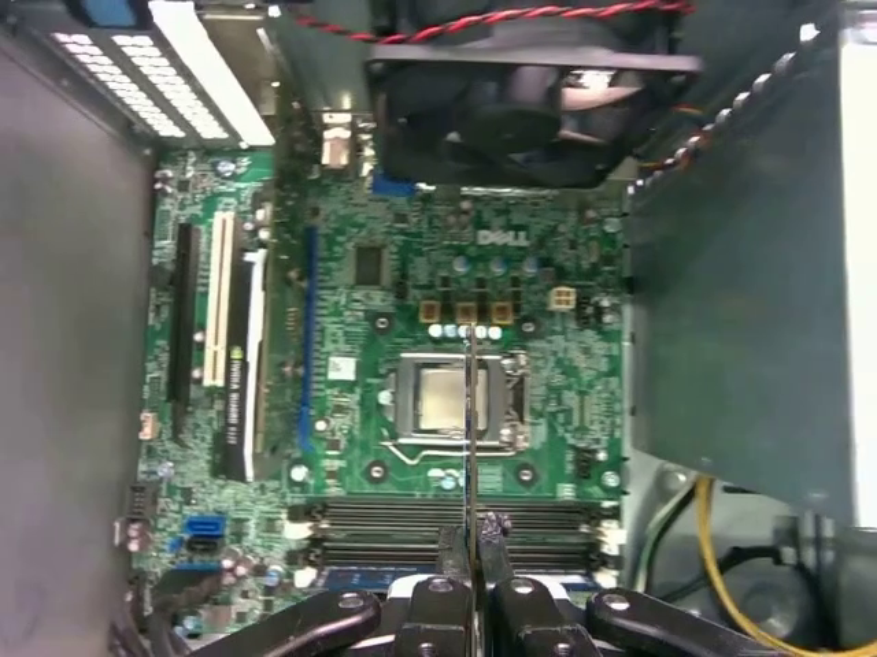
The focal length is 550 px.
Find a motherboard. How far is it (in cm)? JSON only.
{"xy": [321, 297], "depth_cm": 27.9}
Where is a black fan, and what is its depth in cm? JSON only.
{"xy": [503, 108], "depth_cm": 17.2}
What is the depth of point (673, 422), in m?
0.242
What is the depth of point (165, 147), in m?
0.280
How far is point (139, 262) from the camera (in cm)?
27.3
